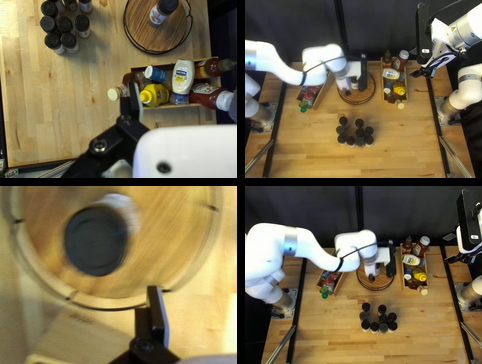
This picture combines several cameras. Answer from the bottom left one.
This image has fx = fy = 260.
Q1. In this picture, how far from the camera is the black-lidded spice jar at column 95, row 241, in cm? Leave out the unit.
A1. 20.4

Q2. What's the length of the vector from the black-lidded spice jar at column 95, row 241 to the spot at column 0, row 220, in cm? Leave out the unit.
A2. 22.4

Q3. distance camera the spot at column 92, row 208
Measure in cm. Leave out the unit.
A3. 19.9

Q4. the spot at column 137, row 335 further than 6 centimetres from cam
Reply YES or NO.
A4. YES

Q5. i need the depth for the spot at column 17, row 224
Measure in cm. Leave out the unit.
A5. 34.8

